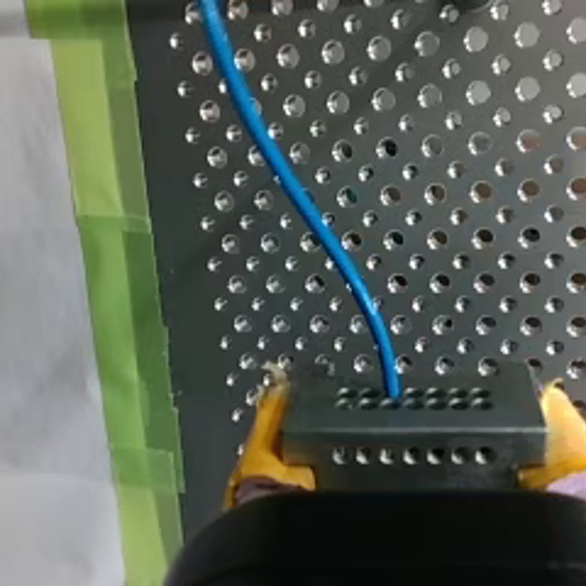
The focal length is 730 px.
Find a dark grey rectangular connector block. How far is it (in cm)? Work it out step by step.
Position in the image: (445, 438)
Endpoints: (283, 431), (542, 425)
Size in the image = √((542 − 283)² + (431 − 425)²) = 259 px
Actual size ≈ 4.3 cm
Depth = focal length × actual size / size in the image = 730 × 4.3 / 259 = 12.1 cm
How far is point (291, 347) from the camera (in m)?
0.358
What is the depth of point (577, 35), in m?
0.284
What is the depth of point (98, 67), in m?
0.334
